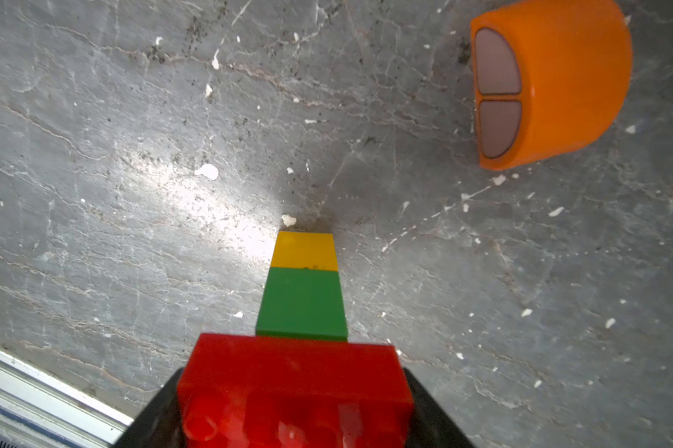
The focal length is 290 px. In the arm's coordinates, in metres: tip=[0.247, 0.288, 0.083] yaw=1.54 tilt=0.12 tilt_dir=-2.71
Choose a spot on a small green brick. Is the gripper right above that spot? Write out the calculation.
Small green brick: at (303, 305)
Spot straight below the gripper: (297, 381)
Gap right in the image ≈ 0.002 m
Gap up in the image ≈ 0.013 m
Image right, in the arm's axes = (cos(yaw), sin(yaw)) = (cos(1.54), sin(1.54)) = (0.031, 1.000)
Image up, in the arm's axes = (-sin(yaw), cos(yaw)) = (-1.000, 0.031)
Move = gap right · image right + gap up · image up = 0.002 · (0.031, 1.000) + 0.013 · (-1.000, 0.031) = (-0.013, 0.002) m
New position = tip + move = (0.247, 0.288) + (-0.013, 0.002) = (0.234, 0.290) m
Distance to move = √((-0.013)² + 0.002²) = 0.013 m
Lined up (within 0.02 m)? 0.013 < 0.02, so yes
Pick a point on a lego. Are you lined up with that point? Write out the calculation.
Lego: at (286, 404)
Spot straight below the gripper: (297, 381)
Gap right in the image ≈ -0.002 m
Gap up in the image ≈ 0.010 m (measured parallel to the ground, though from here the point appears below the landing spot)
Image right, in the arm's axes = (cos(yaw), sin(yaw)) = (cos(1.54), sin(1.54)) = (0.031, 1.000)
Image up, in the arm's axes = (-sin(yaw), cos(yaw)) = (-1.000, 0.031)
Move = gap right · image right + gap up · image up = -0.002 · (0.031, 1.000) + 0.010 · (-1.000, 0.031) = (-0.010, -0.002) m
New position = tip + move = (0.247, 0.288) + (-0.010, -0.002) = (0.237, 0.286) m
Distance to move = √((-0.010)² + (-0.002)²) = 0.010 m
Lined up (within 0.02 m)? 0.010 < 0.02, so yes
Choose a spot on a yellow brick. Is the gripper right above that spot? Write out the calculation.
Yellow brick: at (303, 248)
Spot straight below the gripper: (297, 381)
Gap right in the image ≈ 0.001 m
Gap up in the image ≈ 0.016 m
Image right, in the arm's axes = (cos(yaw), sin(yaw)) = (cos(1.54), sin(1.54)) = (0.031, 1.000)
Image up, in the arm's axes = (-sin(yaw), cos(yaw)) = (-1.000, 0.031)
Move = gap right · image right + gap up · image up = 0.001 · (0.031, 1.000) + 0.016 · (-1.000, 0.031) = (-0.016, 0.001) m
New position = tip + move = (0.247, 0.288) + (-0.016, 0.001) = (0.231, 0.289) m
Distance to move = √((-0.016)² + 0.001²) = 0.016 m
Lined up (within 0.02 m)? 0.016 < 0.02, so yes
